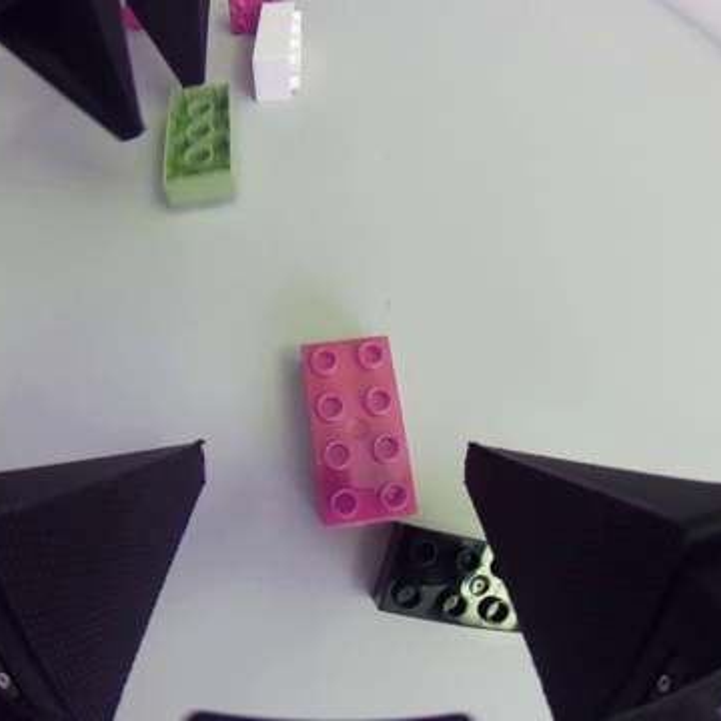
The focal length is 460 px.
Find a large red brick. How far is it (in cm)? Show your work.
Position in the image: (359, 427)
Endpoints: (343, 342), (370, 524)
Span in the image = sqrt((370 - 343)^2 + (524 - 342)^2) = 184 px
Actual span: about 6.2 cm
Distance = focal length * actual span / span in the image = 460 * 6.2 / 184 = 15.5 cm
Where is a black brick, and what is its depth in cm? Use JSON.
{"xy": [447, 577], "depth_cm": 13.1}
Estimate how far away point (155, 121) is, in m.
0.215
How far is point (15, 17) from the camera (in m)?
0.085
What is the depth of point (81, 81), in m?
0.109
